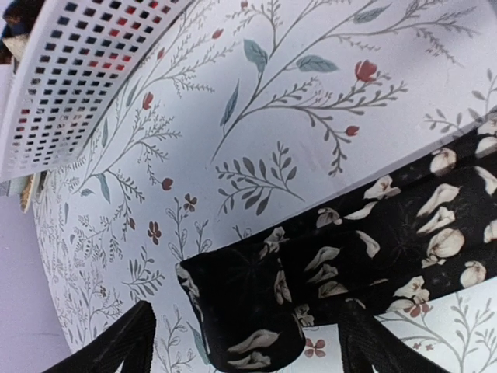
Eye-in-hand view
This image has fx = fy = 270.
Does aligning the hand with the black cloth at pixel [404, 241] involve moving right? Yes.
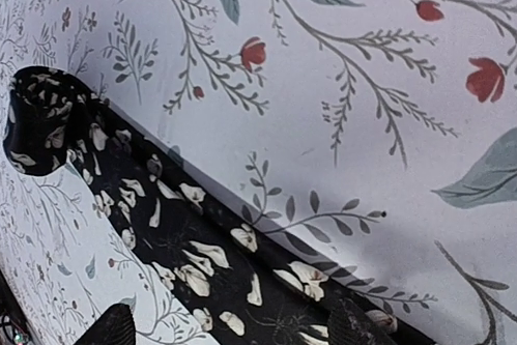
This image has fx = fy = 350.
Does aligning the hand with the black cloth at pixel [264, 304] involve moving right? Yes.
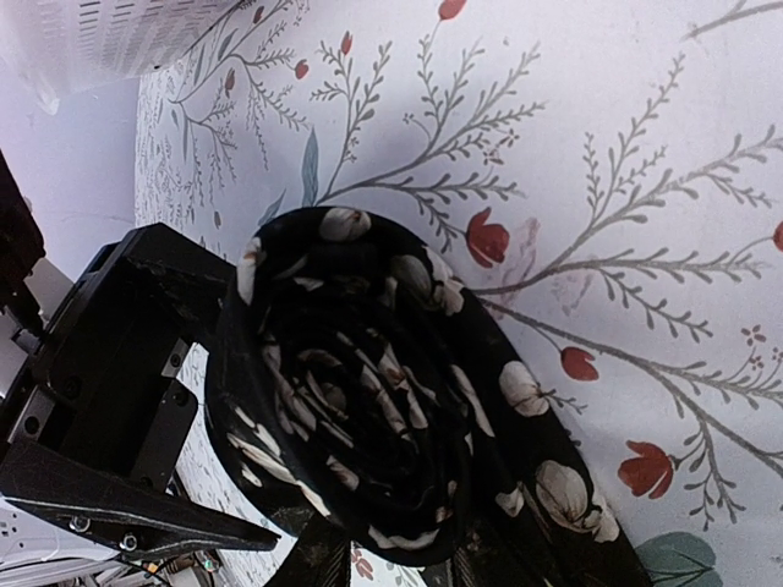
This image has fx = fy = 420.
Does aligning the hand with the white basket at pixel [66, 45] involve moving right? No.
